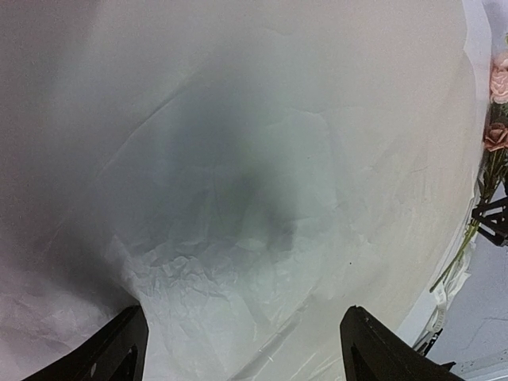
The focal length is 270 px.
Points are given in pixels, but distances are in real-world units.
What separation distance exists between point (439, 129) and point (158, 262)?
22.9cm

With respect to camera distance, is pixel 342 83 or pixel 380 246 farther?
pixel 380 246

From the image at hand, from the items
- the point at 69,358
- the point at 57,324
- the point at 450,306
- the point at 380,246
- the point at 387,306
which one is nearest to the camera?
the point at 69,358

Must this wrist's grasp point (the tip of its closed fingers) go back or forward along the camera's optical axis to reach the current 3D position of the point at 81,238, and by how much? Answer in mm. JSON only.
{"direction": "back", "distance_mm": 20}

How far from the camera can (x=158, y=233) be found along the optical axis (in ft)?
0.288

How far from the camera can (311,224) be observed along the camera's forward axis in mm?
127

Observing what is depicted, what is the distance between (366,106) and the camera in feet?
0.411

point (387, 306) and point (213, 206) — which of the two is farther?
point (387, 306)

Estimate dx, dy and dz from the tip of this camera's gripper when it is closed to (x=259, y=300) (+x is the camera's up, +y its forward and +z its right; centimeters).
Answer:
(-0.5, 3.1, 0.6)

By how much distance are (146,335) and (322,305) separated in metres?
0.114

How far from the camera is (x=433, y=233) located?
0.255 m

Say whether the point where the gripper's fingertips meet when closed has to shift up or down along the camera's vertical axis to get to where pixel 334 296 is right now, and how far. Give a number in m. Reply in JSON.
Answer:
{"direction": "down", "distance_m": 0.021}

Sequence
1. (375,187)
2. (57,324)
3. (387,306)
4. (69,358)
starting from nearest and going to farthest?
(69,358)
(57,324)
(375,187)
(387,306)

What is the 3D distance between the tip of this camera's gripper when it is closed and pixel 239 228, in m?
0.037

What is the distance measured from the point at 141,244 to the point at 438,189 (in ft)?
0.855

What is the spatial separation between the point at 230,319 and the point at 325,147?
9.2 centimetres

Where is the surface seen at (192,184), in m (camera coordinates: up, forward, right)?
(0.000, 0.089, -0.018)

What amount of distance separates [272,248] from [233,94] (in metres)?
0.068

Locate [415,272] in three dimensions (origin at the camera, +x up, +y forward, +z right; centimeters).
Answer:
(-9.9, 25.8, 19.2)

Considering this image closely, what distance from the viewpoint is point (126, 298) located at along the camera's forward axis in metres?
0.088

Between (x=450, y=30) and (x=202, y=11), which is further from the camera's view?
(x=450, y=30)

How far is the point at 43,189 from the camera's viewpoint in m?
0.064

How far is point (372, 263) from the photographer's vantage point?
0.587ft

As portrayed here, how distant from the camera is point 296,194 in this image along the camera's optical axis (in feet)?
0.380

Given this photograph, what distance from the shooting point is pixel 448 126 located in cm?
19.9

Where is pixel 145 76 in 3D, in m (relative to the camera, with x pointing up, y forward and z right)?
(0.032, 0.071, -0.030)

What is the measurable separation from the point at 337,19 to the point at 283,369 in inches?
8.57
